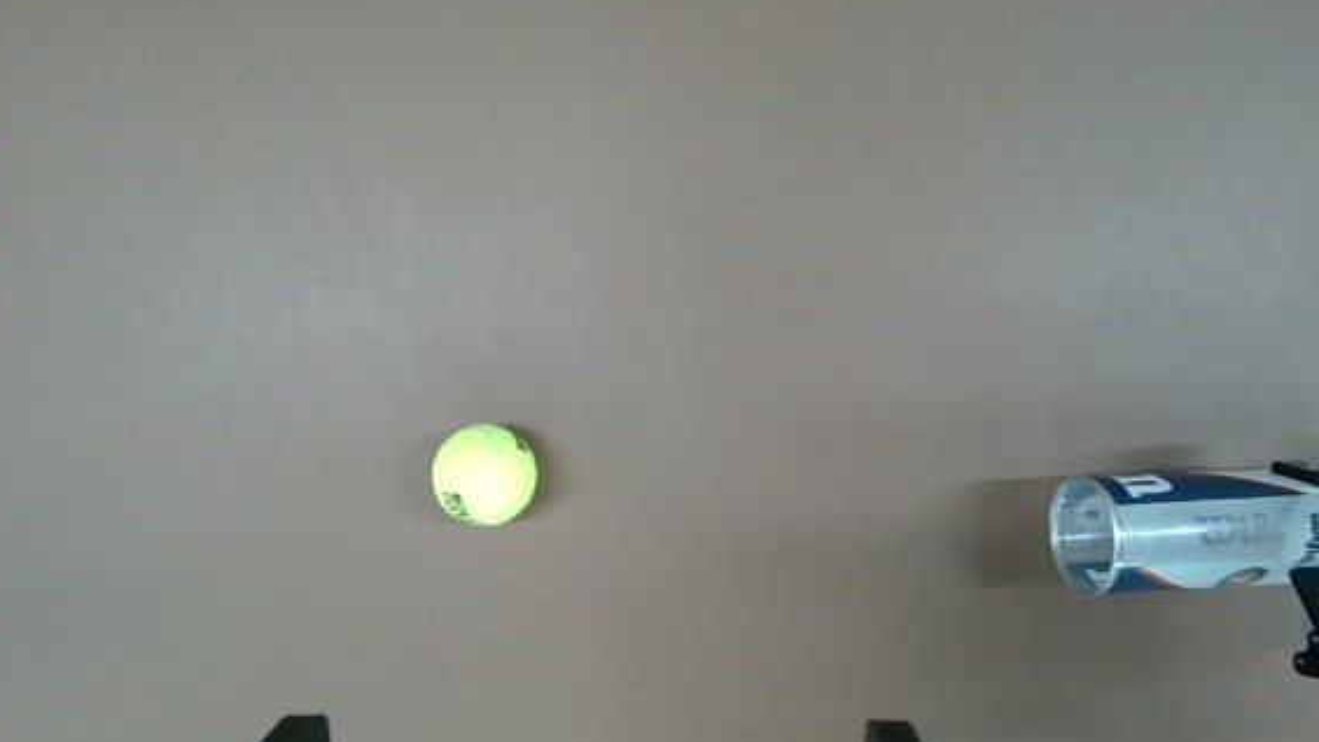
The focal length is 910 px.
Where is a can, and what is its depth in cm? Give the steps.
Pixel: (1184, 530)
Edges: (1199, 471), (1205, 585)
Size in the image = sqrt((1205 - 1199)^2 + (585 - 471)^2) = 114 px
Real size ≈ 6.6 cm
Depth = focal length * real size / size in the image = 910 * 6.6 / 114 = 52.7 cm
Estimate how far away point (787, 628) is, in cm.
64.8
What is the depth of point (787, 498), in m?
0.640
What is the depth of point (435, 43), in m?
0.616
